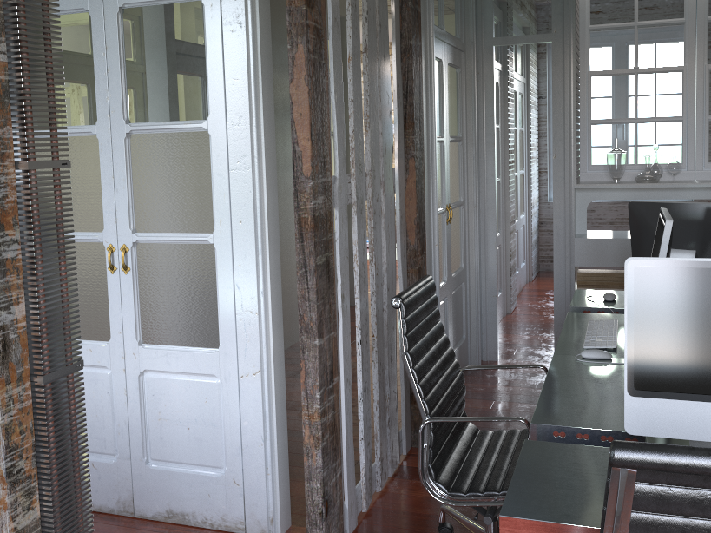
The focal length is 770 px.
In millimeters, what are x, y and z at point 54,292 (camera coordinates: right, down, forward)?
(-581, 49, 1493)

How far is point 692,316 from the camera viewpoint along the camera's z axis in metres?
1.79

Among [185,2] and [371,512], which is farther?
[371,512]

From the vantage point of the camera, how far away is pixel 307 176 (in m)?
2.46

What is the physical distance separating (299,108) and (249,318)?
877 millimetres

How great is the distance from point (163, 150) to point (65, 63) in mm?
563

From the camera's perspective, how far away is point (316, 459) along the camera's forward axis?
2.61 meters

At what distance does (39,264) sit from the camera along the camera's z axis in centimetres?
143

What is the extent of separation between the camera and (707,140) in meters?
4.96

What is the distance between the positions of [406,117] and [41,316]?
2476 millimetres

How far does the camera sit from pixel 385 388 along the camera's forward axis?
3459mm

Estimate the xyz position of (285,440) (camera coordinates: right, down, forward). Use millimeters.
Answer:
(-276, 680, 3069)

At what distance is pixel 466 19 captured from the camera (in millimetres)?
4879

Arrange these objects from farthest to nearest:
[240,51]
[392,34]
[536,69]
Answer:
1. [536,69]
2. [392,34]
3. [240,51]

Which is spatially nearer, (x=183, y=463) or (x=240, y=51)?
(x=240, y=51)

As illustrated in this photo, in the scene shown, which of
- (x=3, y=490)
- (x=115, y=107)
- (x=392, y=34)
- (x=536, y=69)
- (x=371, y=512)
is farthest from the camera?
(x=536, y=69)

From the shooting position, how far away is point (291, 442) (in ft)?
13.2

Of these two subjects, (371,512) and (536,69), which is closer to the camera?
(371,512)

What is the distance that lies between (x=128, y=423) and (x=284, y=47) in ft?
11.0

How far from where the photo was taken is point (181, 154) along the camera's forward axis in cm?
294

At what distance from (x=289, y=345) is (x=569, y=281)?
7.01ft

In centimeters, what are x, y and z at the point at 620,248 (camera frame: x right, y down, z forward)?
(171, -12, 494)

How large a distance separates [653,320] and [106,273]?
2.16 m
